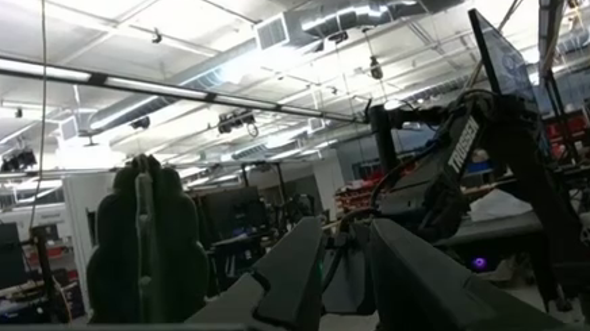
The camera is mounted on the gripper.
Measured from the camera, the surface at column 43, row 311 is 3.18 m away.
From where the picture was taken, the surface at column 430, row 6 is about 3.61 m away.
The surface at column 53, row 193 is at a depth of 5.14 m.
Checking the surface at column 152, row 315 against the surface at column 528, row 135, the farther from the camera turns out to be the surface at column 528, row 135.
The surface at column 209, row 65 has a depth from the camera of 4.35 m.
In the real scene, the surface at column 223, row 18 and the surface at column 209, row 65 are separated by 0.60 m, point to point.
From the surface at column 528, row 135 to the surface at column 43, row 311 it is 3.52 m.
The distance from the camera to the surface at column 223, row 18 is 3.89 m.
